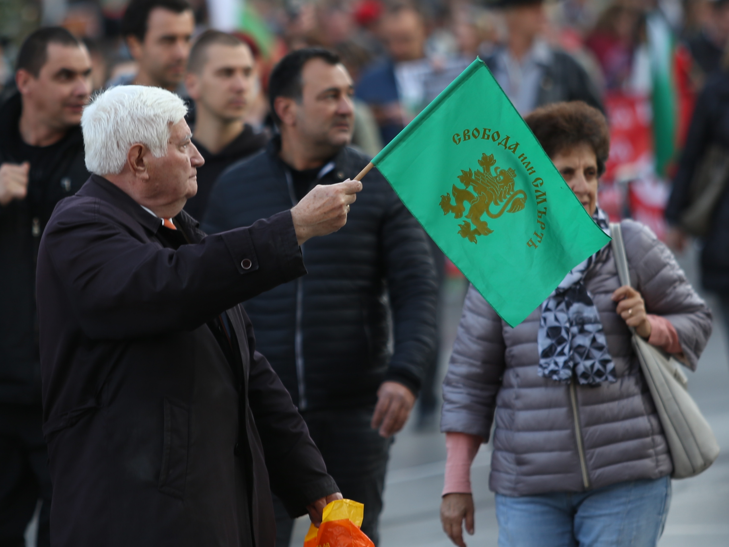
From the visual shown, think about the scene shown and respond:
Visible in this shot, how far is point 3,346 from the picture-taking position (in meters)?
11.1

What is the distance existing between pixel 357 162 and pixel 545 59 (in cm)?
650

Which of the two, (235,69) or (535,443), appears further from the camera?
(235,69)

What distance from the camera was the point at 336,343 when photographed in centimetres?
1098

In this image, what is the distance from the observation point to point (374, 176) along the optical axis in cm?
1164

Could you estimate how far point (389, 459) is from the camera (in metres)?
15.9

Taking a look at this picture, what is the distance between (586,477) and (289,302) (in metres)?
2.32

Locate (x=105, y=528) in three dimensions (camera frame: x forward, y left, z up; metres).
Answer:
(7.57, 0.55, -0.55)

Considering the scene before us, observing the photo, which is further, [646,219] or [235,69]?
[646,219]

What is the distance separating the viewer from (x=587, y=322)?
9100 mm

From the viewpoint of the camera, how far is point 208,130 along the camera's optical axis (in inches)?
522

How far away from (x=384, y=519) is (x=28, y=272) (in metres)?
4.83

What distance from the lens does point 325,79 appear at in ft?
37.1

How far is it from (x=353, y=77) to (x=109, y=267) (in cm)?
1424

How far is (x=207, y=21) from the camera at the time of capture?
29.0 metres

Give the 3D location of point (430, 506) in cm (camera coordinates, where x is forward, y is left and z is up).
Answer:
(1646, -30, -108)

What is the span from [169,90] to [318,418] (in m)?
1.87

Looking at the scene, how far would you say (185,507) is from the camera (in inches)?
294

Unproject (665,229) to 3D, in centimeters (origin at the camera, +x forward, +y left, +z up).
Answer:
(2892, -244, 36)

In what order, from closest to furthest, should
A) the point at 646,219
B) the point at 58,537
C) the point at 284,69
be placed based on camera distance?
1. the point at 58,537
2. the point at 284,69
3. the point at 646,219

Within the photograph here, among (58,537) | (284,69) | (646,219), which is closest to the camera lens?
(58,537)

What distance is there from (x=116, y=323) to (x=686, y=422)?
203 centimetres

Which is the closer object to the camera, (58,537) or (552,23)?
(58,537)
